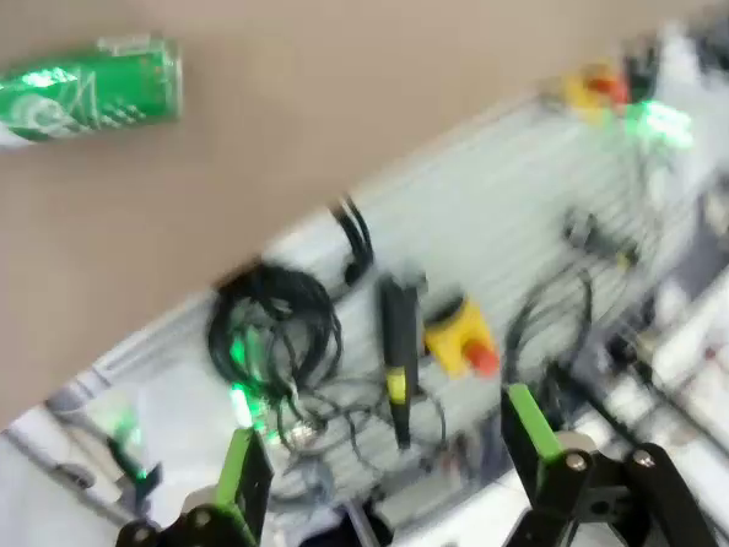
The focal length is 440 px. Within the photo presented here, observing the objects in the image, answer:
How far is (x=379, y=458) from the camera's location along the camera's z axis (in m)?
0.653

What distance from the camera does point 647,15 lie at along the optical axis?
362mm

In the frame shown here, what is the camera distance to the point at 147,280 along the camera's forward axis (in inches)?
11.94

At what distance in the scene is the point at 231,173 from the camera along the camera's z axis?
0.970 ft

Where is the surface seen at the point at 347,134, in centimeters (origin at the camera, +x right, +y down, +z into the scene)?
(-1.2, -10.3, 31.5)

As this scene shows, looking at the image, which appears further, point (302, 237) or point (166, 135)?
point (302, 237)

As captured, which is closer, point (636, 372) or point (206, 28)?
point (206, 28)

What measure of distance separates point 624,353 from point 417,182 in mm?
576

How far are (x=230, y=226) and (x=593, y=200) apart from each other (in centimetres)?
54.5

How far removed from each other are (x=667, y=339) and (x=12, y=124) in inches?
39.90

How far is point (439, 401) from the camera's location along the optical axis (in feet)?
2.168

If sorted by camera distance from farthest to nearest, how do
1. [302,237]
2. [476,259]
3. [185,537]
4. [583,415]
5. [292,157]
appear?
1. [583,415]
2. [476,259]
3. [302,237]
4. [292,157]
5. [185,537]

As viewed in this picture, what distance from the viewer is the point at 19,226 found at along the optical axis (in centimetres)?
24.7

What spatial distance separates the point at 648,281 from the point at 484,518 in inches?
22.37

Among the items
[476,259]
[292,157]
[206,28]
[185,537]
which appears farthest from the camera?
[476,259]

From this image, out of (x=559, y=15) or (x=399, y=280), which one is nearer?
(x=559, y=15)

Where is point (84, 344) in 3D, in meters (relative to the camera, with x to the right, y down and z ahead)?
(-0.223, 0.053, 0.301)

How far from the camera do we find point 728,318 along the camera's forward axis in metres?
0.784

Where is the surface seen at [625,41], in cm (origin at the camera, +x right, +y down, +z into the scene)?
(27.3, -25.0, 36.7)

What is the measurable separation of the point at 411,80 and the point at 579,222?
0.406 metres

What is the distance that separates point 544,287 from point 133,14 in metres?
0.632

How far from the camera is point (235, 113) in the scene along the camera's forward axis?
27.9 centimetres

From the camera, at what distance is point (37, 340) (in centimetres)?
28.4
